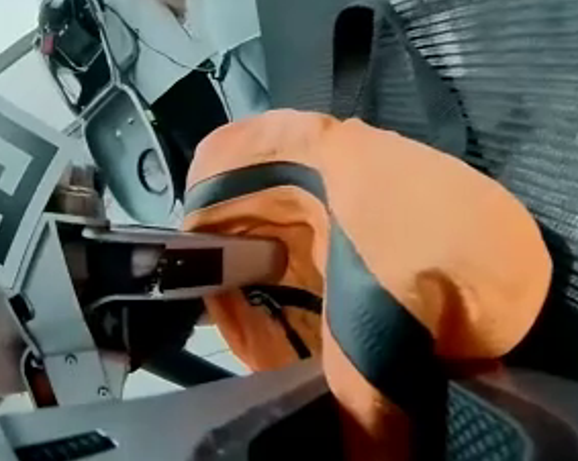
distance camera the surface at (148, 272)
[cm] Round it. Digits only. 16
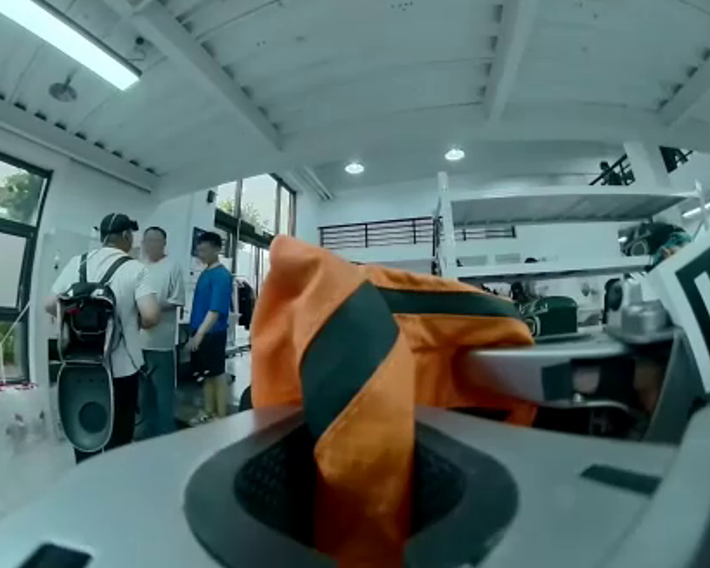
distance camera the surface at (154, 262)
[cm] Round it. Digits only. 189
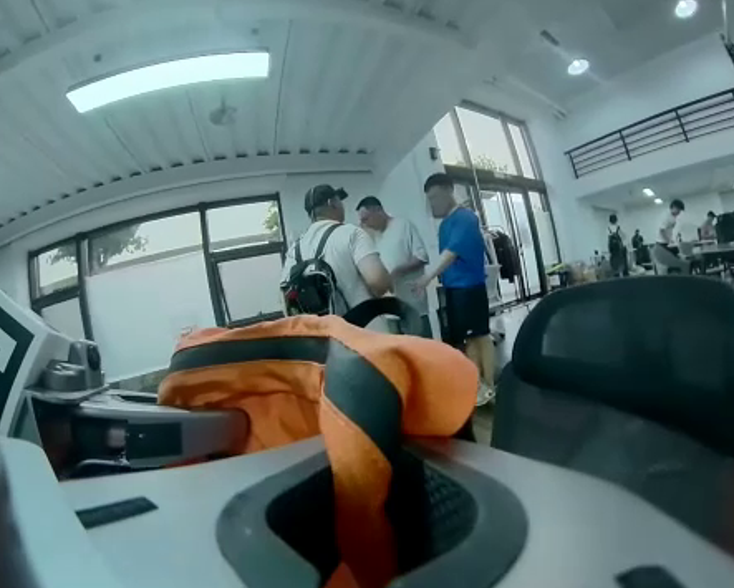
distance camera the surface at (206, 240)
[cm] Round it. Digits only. 289
